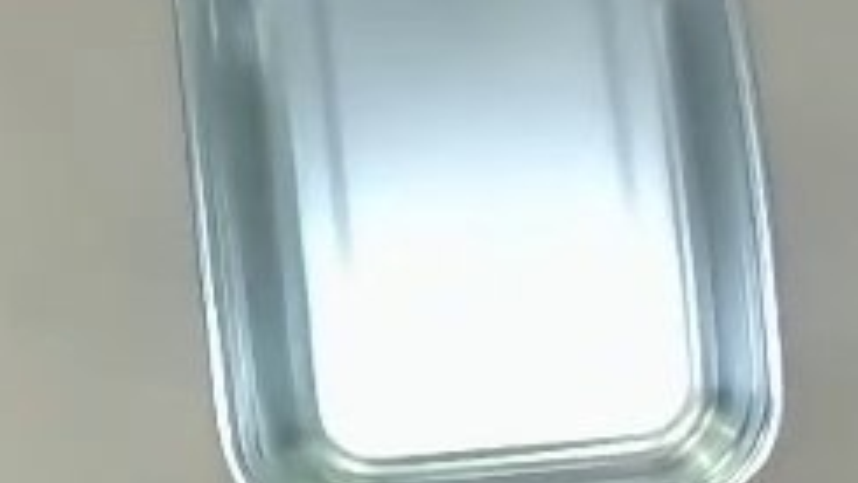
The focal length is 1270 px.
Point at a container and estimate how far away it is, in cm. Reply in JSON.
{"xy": [478, 155], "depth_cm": 32.5}
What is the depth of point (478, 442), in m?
0.33
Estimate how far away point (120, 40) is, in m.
0.34
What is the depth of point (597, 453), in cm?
32.0
